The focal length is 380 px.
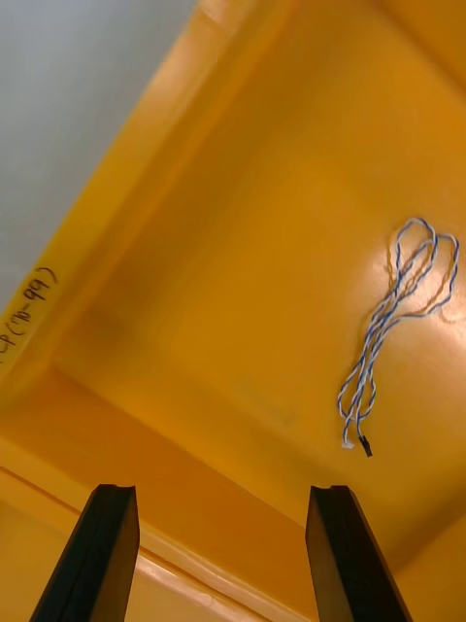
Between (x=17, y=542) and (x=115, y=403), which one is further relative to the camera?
(x=17, y=542)

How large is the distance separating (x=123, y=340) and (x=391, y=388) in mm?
174

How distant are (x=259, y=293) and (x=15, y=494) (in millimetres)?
169

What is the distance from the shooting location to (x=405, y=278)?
0.225m

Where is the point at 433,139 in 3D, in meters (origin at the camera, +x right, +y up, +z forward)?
(0.113, 0.092, 0.204)

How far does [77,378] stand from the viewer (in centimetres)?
24.8

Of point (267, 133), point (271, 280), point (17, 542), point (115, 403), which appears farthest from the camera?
point (17, 542)

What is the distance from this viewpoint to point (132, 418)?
255mm

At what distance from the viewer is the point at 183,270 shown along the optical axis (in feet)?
0.744

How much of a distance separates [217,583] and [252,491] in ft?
0.229

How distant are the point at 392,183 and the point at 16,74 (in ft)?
0.686

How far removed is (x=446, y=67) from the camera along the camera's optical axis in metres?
0.194

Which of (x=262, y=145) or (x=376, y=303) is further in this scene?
(x=376, y=303)

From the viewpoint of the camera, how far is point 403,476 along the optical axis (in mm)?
267

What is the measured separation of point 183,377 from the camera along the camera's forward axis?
9.73 inches

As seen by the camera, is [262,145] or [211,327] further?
[211,327]

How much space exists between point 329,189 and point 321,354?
9.9 centimetres

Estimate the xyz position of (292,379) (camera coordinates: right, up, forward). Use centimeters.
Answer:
(4.4, -4.4, 24.6)

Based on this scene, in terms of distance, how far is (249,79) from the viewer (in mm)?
197

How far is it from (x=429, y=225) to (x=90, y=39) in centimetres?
20.6

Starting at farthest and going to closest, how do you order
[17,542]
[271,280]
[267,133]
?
1. [17,542]
2. [271,280]
3. [267,133]

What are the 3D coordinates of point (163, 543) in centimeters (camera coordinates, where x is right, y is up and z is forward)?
(-3.3, -12.5, 20.4)

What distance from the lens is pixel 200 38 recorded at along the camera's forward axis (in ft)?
0.442
